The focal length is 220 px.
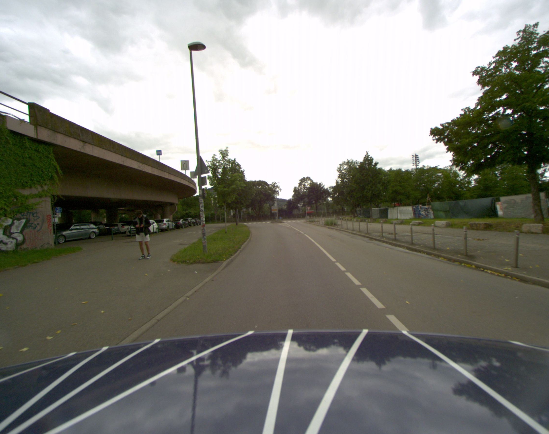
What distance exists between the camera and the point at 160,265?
8386mm

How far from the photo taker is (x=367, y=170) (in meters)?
31.8

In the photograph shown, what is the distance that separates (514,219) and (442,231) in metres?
4.97

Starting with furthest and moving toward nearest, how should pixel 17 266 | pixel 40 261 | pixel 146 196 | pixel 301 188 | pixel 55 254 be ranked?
pixel 301 188 > pixel 146 196 > pixel 55 254 > pixel 40 261 > pixel 17 266

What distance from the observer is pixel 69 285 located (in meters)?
6.13

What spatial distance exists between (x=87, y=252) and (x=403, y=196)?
53.5 m

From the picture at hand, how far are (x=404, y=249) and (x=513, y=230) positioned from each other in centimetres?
719

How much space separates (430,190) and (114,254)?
60.5 m

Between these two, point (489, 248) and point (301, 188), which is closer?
point (489, 248)

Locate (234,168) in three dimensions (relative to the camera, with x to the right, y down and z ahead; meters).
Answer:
(-5.33, -6.62, 30.92)

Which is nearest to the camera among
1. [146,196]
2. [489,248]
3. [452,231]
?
[489,248]

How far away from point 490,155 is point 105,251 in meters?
20.5

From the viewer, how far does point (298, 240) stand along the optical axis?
14.0 meters

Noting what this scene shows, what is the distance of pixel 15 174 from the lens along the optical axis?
10.8 meters

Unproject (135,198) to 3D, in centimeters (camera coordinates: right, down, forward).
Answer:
(-1616, -213, 2752)

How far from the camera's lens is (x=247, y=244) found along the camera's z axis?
12.8 meters

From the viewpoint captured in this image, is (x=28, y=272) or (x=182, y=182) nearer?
(x=28, y=272)

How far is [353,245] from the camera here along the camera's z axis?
36.6 ft

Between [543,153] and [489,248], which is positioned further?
[543,153]

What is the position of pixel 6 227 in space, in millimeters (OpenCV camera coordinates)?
(-11281, 436, 10318)

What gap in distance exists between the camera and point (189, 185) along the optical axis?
36.2 meters

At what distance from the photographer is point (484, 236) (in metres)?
10.6

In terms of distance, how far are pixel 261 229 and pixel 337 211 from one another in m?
56.0
